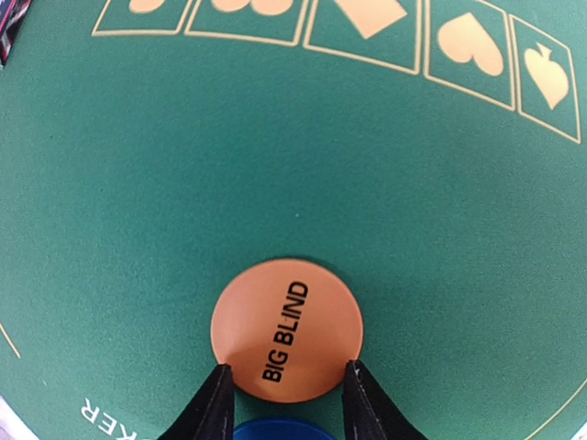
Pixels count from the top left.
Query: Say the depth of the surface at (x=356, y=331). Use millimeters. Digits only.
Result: 93
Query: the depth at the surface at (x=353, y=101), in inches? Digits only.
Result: 3.9
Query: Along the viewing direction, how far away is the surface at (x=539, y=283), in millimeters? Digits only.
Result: 98
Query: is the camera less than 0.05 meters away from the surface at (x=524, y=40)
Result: No
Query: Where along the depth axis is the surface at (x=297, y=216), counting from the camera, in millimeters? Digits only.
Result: 99
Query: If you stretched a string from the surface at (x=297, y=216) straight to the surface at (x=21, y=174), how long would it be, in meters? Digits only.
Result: 0.116
